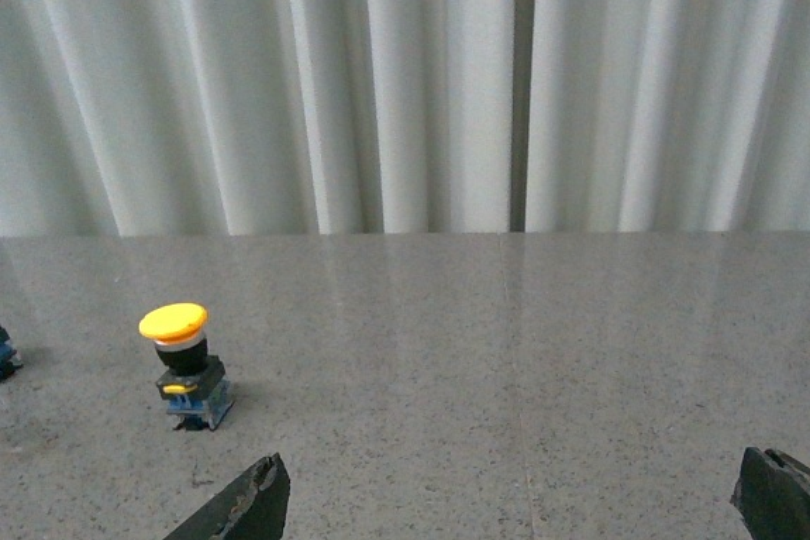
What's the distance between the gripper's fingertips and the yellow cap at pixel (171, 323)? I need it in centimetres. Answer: approximately 29.5 cm
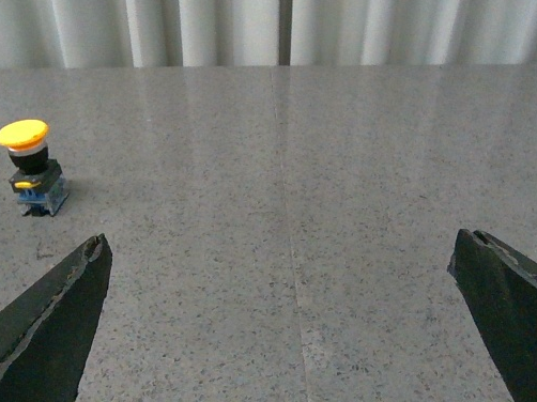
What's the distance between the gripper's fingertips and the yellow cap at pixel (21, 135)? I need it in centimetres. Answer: approximately 29.5 cm
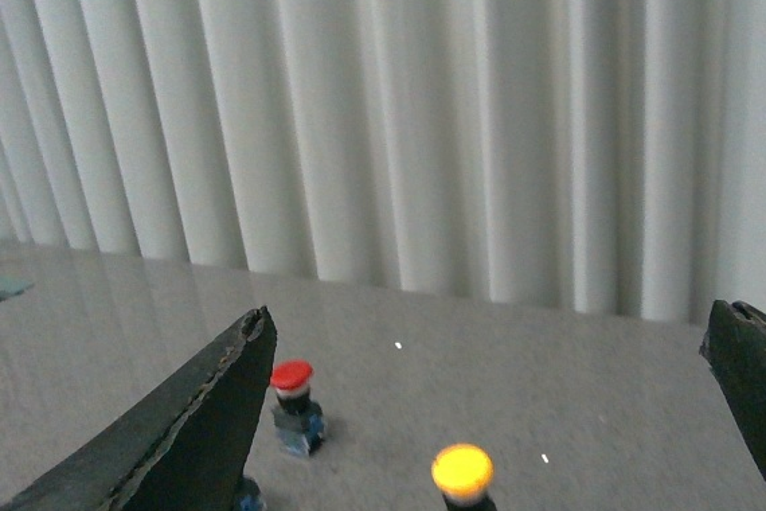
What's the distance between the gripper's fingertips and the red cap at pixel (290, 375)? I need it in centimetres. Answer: approximately 38.0 cm
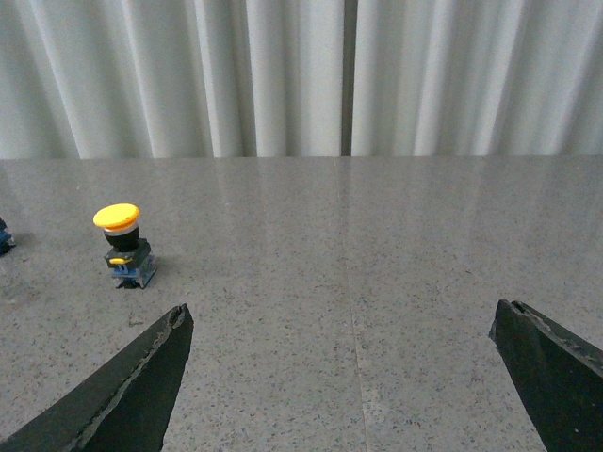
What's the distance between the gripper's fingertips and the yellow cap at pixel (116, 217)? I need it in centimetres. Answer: approximately 29.5 cm
